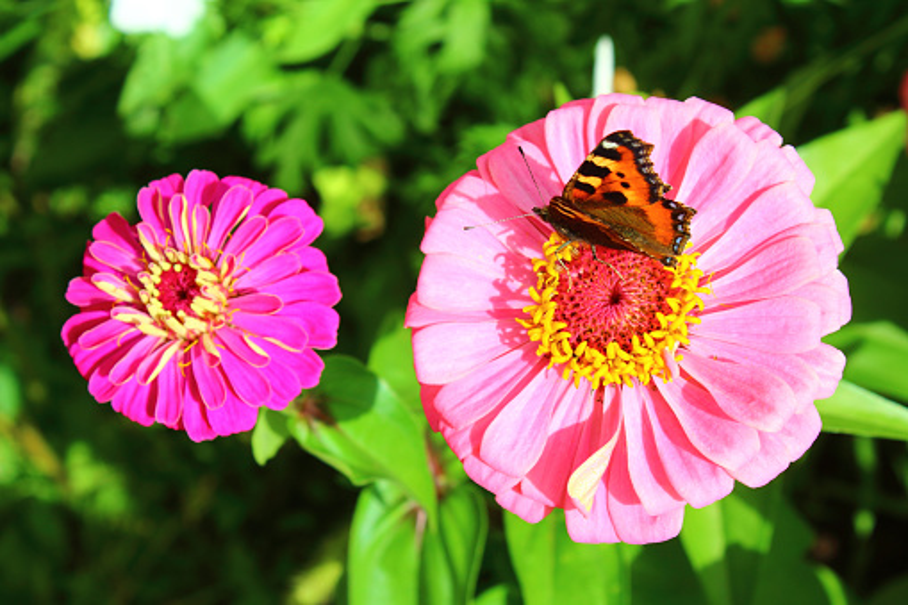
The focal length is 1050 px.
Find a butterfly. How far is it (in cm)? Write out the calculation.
Pixel: (621, 202)
Edge pixels: (571, 179), (689, 236)
Apparent span = sqrt((689 - 571)^2 + (236 - 179)^2) = 131 px
Actual span ≈ 2.6 cm
Distance from the camera = focal length * actual span / apparent span = 1050 * 2.6 / 131 = 20.8 cm
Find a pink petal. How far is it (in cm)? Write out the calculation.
Pixel: (766, 325)
Edge pixels: (696, 327), (819, 323)
Apparent span = sqrt((819 - 696)^2 + (327 - 323)^2) = 123 px
Actual span ≈ 2.6 cm
Distance from the camera = focal length * actual span / apparent span = 1050 * 2.6 / 123 = 22.2 cm
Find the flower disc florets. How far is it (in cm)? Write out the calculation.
Pixel: (610, 313)
Edge pixels: (525, 307), (698, 320)
Apparent span = sqrt((698 - 525)^2 + (320 - 307)^2) = 173 px
Actual span ≈ 3.8 cm
Distance from the camera = focal length * actual span / apparent span = 1050 * 3.8 / 173 = 23.1 cm
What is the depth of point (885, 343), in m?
0.270
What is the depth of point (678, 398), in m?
0.226
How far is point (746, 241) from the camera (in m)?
0.224
